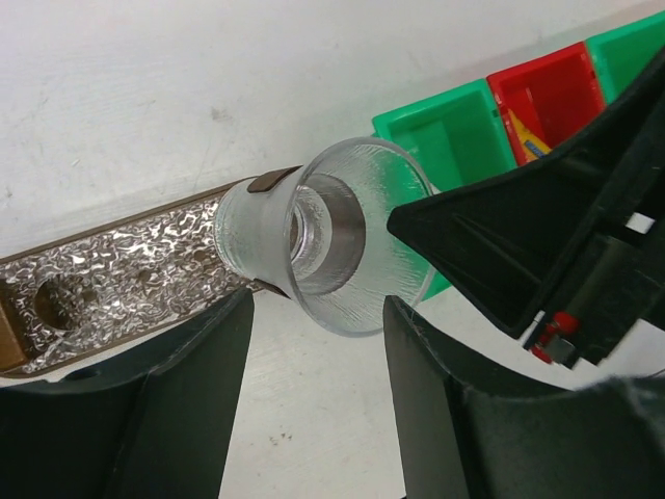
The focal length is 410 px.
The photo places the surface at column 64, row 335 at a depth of 27.8 cm.
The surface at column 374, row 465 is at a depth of 43.4 cm.
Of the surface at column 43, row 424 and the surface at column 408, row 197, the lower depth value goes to the surface at column 43, row 424.
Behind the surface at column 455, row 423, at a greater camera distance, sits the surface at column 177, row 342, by 3.4 cm.
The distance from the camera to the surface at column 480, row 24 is 45.6 cm.
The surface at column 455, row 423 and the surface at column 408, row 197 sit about 14.5 cm from each other.
